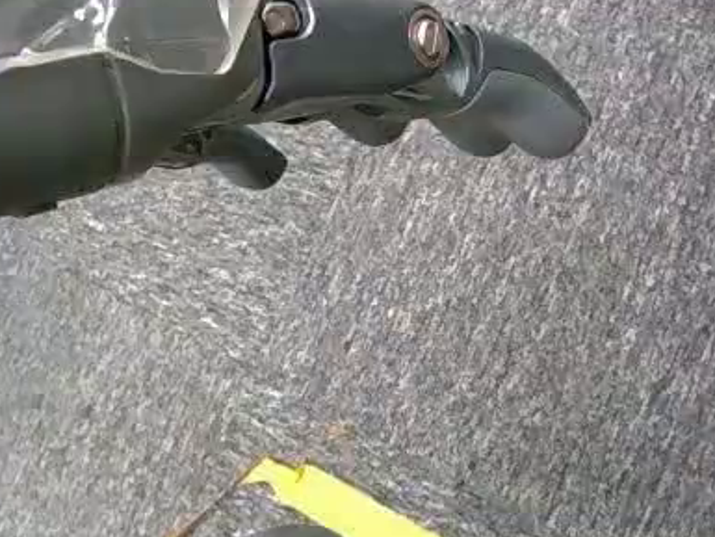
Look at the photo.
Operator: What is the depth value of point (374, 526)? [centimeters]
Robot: From the lens, point (374, 526) is about 65.3 centimeters away.
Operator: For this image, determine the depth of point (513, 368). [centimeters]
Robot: From where the picture was taken, point (513, 368) is about 63.5 centimeters away.
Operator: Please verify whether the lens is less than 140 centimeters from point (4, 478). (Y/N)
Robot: Y
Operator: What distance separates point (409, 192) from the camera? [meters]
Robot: Along the camera's viewing axis, point (409, 192) is 0.744 meters out.
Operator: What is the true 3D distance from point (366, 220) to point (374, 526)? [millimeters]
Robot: From point (366, 220) to point (374, 526) it is 282 millimeters.
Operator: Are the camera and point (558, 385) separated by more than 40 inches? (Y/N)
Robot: N
